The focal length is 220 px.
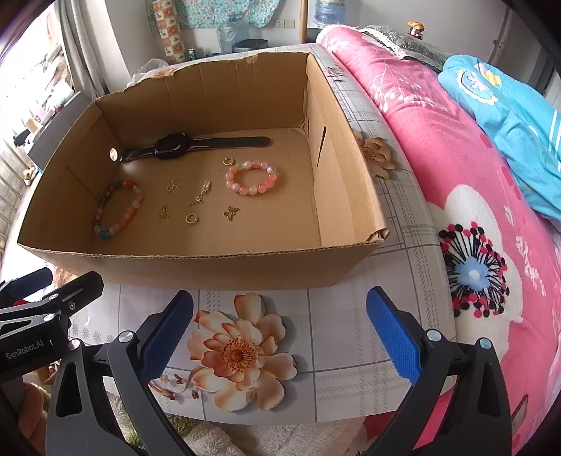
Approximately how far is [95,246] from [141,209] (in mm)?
85

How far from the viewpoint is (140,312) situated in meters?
0.177

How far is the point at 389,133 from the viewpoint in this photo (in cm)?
25.5

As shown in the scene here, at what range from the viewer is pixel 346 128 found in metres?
0.111

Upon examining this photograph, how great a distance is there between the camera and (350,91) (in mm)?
307

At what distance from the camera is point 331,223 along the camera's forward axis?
16.1 cm

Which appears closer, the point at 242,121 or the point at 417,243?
the point at 417,243

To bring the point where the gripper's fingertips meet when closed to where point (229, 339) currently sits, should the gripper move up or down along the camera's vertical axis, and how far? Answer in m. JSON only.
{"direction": "down", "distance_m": 0.057}

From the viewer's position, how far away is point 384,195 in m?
0.209

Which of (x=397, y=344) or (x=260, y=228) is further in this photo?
(x=260, y=228)

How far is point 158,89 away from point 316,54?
1.390ft

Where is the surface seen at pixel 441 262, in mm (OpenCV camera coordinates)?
(168, 31, 173)

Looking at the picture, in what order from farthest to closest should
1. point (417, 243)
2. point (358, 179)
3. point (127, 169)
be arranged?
point (127, 169) → point (417, 243) → point (358, 179)

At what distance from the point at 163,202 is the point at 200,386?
0.201 m

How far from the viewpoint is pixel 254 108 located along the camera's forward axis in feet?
0.795

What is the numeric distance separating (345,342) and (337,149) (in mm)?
154

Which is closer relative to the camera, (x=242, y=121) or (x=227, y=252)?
(x=227, y=252)

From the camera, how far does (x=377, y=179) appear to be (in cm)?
22.0

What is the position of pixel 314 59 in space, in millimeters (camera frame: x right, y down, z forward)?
(36, -174, 164)

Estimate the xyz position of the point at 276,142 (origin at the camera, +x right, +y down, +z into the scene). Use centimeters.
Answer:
(-0.2, -11.6, 26.2)

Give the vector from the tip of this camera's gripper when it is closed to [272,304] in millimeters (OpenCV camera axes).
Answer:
(-7, 27, 53)

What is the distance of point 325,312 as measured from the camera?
17.7cm

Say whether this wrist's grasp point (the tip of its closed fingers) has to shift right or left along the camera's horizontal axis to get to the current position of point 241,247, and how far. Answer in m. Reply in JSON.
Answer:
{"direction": "left", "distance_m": 0.037}

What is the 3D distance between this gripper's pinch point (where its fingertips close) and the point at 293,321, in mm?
63

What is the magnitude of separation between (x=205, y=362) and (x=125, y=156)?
12.26 inches

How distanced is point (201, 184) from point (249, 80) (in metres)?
0.137

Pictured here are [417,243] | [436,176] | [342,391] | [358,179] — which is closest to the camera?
[358,179]
